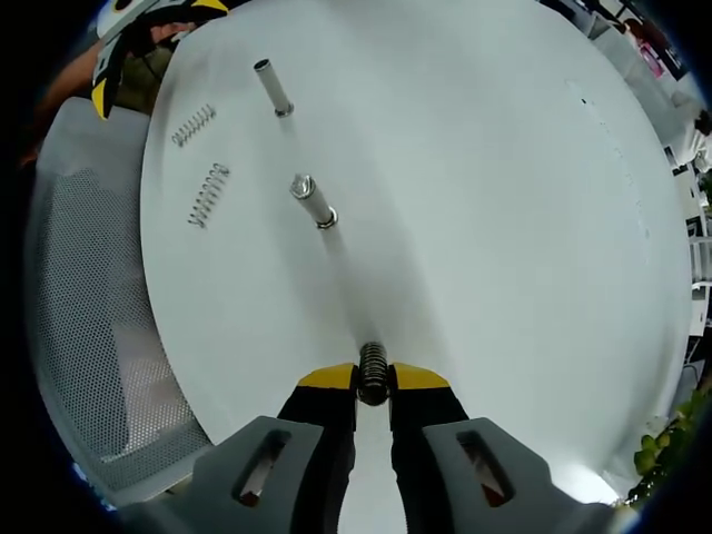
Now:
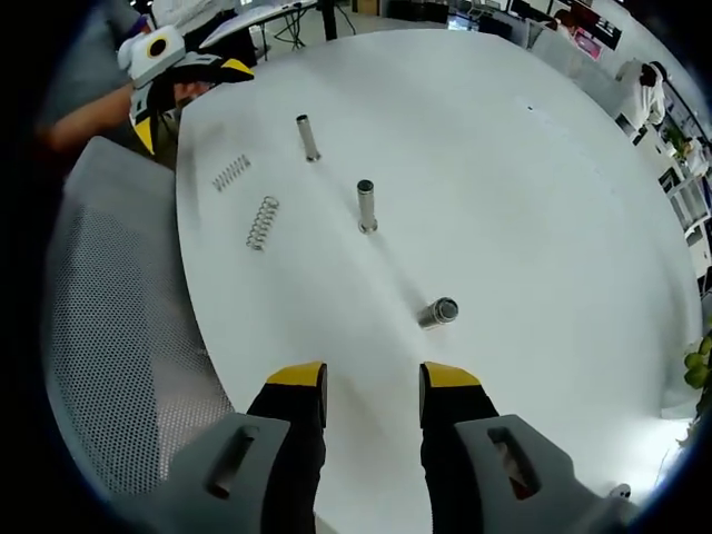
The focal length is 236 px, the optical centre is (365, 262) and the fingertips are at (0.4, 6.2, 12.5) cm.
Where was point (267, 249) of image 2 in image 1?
[210, 226]
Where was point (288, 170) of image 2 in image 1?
[254, 125]
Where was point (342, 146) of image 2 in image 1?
[323, 98]
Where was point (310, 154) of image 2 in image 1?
[279, 107]
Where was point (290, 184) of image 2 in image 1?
[252, 143]
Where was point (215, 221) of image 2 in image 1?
[169, 183]
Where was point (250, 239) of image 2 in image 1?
[194, 212]
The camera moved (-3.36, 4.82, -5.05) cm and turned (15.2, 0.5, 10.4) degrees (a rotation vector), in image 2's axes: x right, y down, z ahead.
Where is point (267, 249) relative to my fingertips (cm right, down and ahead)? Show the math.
Match in image 1: (210, 226)
Lens distortion: significant, but it mostly cancels in the depth
Corrected for the turn = (210, 226) rotated by (-15.2, -0.5, -10.4) degrees = (207, 318)
Parallax in y = 318 − 249 = 69 px
Pixels from centre = 318 − 262 = 56 px
Depth = (focal length × move down − pixels from centre × move ahead) / parallax = (236 × 4.82 − 56 × (-5.05)) / 69 = (1137.52 − (-282.8)) / 69 = 1420.32 / 69 = 20.6 cm
Right of the camera ≈ -9.1 cm
Down from the camera ≈ -1.2 cm
From the fingertips = (right, down, depth) − fingertips = (-9.1, -1.2, 20.6) − (0.4, 6.2, 12.5) = (-9.5, -7.4, 8.1) cm
Would the fingertips close on that exact spot? no
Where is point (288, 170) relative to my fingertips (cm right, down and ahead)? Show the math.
Match in image 1: (254, 125)
Lens distortion: too large to triangulate
Depth ≈ 24.0 cm
Right of the camera ≈ -8.6 cm
Down from the camera ≈ -10.3 cm
From the fingertips = (right, down, depth) − fingertips = (-8.6, -10.3, 24.0) − (0.4, 6.2, 12.5) = (-9.0, -16.5, 11.5) cm
Would the fingertips close on that exact spot? no
